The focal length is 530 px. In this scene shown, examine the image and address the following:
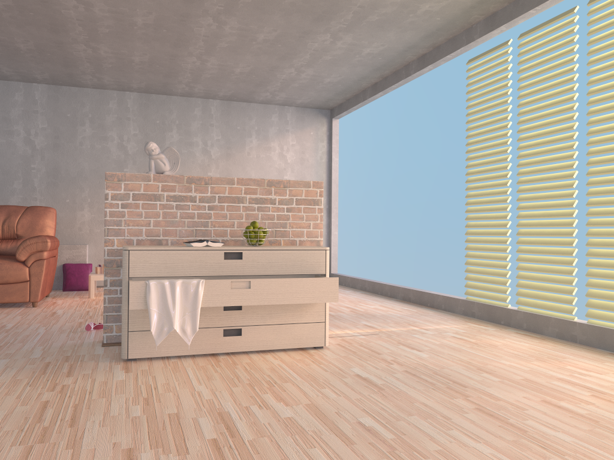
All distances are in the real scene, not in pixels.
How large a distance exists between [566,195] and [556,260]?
451 mm

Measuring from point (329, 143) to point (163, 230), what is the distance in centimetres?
463

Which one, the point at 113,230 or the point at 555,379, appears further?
the point at 113,230

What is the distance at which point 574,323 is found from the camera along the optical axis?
346cm

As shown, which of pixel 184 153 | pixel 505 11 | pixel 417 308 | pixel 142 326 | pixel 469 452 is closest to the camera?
pixel 469 452

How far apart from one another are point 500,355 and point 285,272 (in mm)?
1335

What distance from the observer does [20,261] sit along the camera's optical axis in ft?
15.7

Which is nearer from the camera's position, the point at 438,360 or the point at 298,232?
the point at 438,360

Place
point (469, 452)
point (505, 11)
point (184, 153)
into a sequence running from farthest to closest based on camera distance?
point (184, 153) → point (505, 11) → point (469, 452)

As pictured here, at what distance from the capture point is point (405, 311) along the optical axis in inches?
188

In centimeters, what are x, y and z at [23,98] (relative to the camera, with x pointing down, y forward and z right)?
(-157, 634, -338)

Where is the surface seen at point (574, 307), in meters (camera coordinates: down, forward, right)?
(0.51, 3.52, 1.77)

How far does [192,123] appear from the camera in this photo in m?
6.98

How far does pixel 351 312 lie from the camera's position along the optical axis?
4.71 m

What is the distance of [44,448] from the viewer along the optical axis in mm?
1696

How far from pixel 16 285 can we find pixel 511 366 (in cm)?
417

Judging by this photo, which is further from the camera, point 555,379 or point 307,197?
point 307,197

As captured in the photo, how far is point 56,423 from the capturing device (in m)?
1.91

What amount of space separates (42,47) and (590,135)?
4844 millimetres

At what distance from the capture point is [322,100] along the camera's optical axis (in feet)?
23.2

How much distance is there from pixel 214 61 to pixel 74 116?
7.14 feet

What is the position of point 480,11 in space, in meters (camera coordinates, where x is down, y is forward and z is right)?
(-1.73, 4.22, 1.38)

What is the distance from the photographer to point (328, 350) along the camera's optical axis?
125 inches
